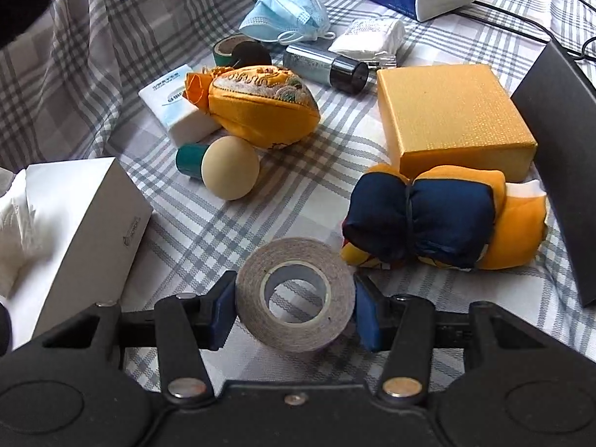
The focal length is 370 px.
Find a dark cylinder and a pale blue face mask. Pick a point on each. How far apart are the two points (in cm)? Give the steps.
Dark cylinder: at (327, 69), depth ≈ 27.1 cm
Pale blue face mask: at (288, 14), depth ≈ 31.4 cm
Offset in the image plane ≈ 7.8 cm
Depth offset = 31.4 - 27.1 = 4.3 cm
Distance = √(offset in the image plane² + depth offset²) = √(7.8² + 4.3²) = 8.9 cm
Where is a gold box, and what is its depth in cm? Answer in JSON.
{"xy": [452, 117], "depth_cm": 19.7}
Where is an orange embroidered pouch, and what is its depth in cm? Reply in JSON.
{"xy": [260, 103], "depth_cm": 19.4}
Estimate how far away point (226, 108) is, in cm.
20.0
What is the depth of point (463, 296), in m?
0.165
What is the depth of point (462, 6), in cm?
36.3
